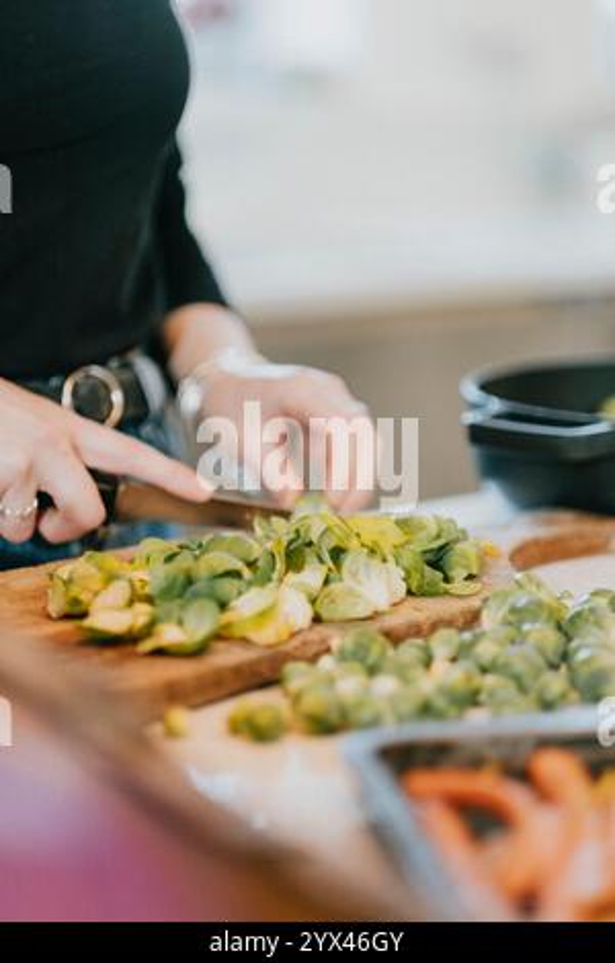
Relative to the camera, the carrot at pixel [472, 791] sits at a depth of 1.20 m.
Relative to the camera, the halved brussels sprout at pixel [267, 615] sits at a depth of 1.51 m.
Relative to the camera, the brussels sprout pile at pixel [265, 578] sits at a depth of 1.57 m.
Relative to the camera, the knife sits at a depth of 1.76 m.
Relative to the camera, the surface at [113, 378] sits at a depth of 1.89 m.
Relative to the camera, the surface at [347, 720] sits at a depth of 1.34 m.
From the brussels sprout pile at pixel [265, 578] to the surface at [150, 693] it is 0.16 m.
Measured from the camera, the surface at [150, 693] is 1.45 m away.
